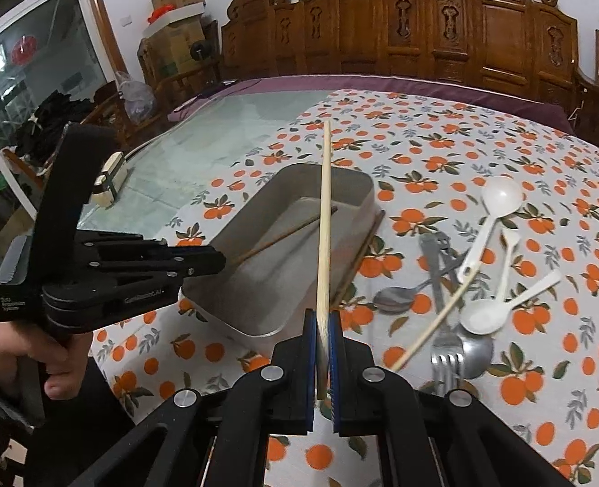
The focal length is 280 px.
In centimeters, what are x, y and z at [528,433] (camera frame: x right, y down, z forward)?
(17.5, 14.9, 12.1)

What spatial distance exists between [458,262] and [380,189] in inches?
5.78

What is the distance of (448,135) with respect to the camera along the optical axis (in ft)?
1.370

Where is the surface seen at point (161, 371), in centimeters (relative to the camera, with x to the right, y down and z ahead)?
(-14.6, 13.0, 24.2)

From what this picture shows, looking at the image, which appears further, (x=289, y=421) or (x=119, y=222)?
(x=119, y=222)

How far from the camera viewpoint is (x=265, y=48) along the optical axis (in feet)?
4.675

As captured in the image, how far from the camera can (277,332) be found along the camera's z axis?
19.0 cm

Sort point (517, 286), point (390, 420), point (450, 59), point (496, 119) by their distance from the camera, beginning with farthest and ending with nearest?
point (450, 59)
point (496, 119)
point (517, 286)
point (390, 420)

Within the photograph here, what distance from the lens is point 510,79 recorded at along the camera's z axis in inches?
29.86

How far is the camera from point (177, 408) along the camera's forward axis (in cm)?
6.2

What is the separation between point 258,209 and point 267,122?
39.2cm

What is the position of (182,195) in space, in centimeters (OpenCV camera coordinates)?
(-21.6, -8.9, 47.8)

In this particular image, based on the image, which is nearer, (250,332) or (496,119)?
(250,332)

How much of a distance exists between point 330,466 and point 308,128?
549mm

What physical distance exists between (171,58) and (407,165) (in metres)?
1.900

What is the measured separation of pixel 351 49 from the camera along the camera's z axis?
1.142 metres

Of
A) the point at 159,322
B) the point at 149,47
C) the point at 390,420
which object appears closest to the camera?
the point at 390,420

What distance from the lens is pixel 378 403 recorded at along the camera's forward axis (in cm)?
6.8

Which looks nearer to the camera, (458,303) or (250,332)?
(458,303)

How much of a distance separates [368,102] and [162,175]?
19.87 inches

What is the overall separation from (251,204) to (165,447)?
0.909ft

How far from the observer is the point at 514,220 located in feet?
0.862

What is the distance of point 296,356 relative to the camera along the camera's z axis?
9.0cm
